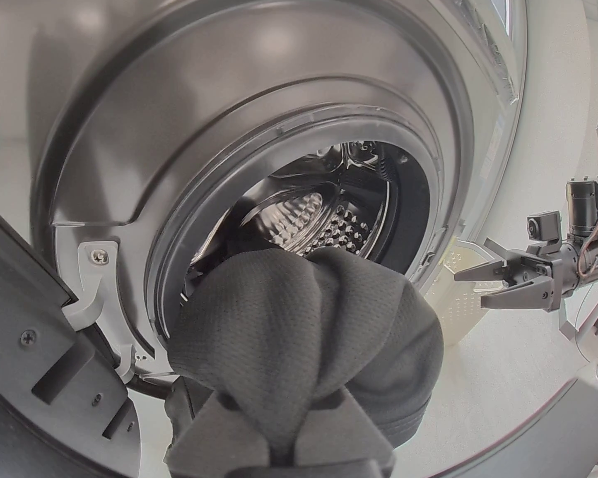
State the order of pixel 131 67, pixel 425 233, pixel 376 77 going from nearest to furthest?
pixel 131 67
pixel 376 77
pixel 425 233

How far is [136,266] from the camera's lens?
0.103 m

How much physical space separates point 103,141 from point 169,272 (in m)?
0.080

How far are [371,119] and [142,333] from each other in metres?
0.223

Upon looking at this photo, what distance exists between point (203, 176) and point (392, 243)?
0.268m

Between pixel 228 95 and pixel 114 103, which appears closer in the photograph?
pixel 114 103

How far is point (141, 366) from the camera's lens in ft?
0.495

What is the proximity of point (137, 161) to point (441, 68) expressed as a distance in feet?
0.709

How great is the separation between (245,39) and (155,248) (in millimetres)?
113

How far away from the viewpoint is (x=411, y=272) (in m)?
0.299

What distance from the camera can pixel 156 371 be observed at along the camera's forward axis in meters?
0.165

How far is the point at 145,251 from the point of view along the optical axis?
10.1cm

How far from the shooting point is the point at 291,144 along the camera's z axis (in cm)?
10.6

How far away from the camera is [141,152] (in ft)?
0.246

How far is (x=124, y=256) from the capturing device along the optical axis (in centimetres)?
9.7

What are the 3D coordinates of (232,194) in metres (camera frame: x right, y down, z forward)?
(-0.034, -0.023, 0.106)

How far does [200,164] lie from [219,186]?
14 millimetres

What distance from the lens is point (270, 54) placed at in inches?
2.99

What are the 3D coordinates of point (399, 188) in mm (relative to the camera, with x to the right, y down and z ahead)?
(121, -57, 241)

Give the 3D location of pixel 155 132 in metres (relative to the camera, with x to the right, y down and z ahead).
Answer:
(-0.062, -0.045, 0.074)

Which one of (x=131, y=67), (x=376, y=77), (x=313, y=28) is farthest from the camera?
(x=376, y=77)

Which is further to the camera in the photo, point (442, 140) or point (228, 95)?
point (442, 140)

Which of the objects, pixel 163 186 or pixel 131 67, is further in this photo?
pixel 163 186
